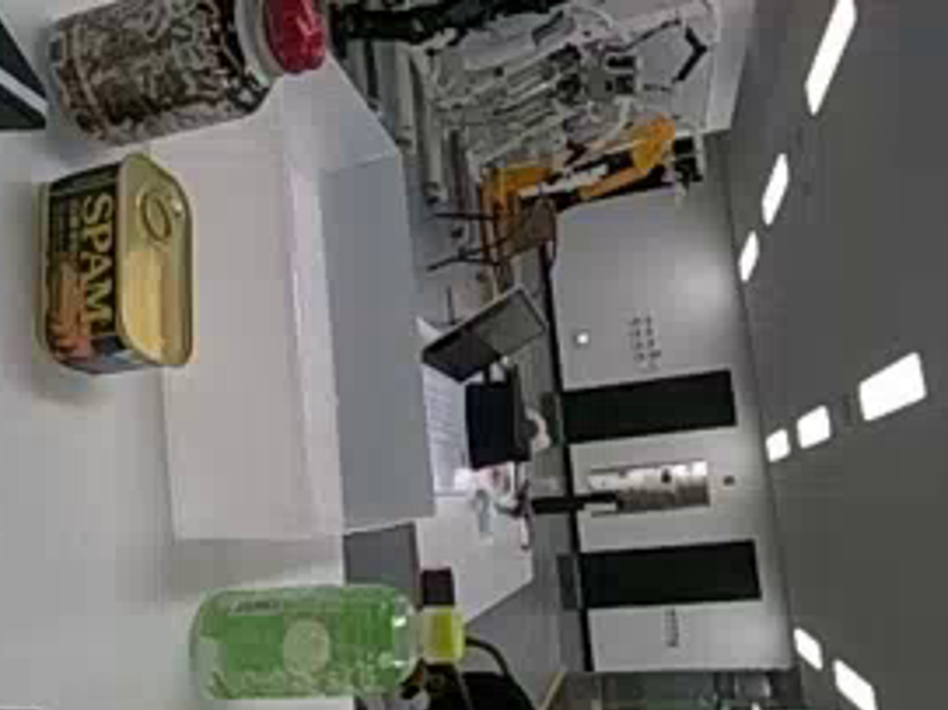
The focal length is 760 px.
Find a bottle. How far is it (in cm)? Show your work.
Position in the image: (313, 638)
Edges: (193, 646), (462, 635)
Size in pixels = √((462 − 193)² + (646 − 635)²) = 269 px
Actual size ≈ 15.5 cm
Distance = focal length × actual size / size in pixels = 760 × 15.5 / 269 = 43.8 cm
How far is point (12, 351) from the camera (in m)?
0.334
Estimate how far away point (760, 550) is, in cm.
746.9
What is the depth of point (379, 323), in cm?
67.9
